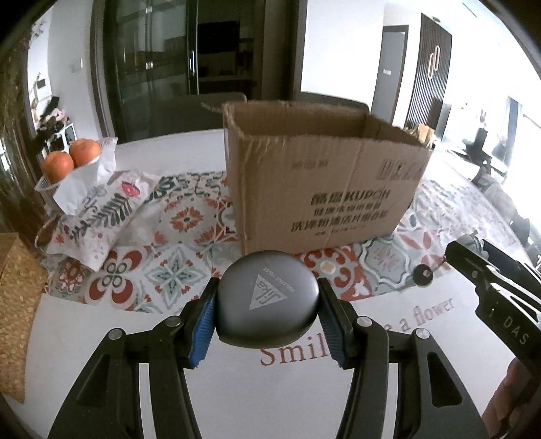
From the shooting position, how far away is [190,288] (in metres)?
0.217

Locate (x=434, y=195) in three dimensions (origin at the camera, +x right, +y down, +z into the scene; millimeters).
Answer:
(423, -86, 398)

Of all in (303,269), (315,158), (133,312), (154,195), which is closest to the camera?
(303,269)

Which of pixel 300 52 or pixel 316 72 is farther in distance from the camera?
pixel 316 72

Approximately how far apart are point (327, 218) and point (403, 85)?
3.118 meters

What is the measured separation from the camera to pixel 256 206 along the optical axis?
0.182 m

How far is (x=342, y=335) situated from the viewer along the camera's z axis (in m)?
0.070

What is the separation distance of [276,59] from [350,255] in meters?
1.609

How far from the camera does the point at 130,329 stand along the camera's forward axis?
171mm

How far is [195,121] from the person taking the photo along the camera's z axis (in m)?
0.614

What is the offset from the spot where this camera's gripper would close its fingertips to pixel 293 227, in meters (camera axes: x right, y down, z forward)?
(0.027, -0.037, 0.084)

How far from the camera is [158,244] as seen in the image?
25.9cm

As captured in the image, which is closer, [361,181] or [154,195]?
[361,181]

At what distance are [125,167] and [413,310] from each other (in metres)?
0.648

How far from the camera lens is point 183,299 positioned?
206mm

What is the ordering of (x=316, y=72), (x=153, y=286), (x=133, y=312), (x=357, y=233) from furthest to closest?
(x=316, y=72) > (x=357, y=233) > (x=153, y=286) > (x=133, y=312)

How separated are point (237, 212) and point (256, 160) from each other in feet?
0.228

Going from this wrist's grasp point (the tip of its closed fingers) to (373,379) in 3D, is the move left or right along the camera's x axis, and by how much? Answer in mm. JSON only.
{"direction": "right", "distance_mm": 32}

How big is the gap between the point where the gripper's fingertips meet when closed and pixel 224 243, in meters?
0.149

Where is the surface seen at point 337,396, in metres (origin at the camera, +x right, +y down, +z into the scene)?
(0.064, 0.154, 0.138)

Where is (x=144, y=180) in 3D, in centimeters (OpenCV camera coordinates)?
(-21.6, -8.5, 31.0)

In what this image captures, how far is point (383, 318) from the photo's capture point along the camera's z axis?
194mm

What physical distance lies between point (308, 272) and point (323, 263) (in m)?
0.151

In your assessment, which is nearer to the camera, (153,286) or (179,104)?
(153,286)

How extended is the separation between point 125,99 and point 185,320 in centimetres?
184.0

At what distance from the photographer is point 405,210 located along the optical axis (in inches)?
9.64

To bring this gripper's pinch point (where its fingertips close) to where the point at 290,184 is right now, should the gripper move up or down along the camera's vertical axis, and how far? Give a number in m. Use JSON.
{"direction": "up", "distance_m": 0.073}
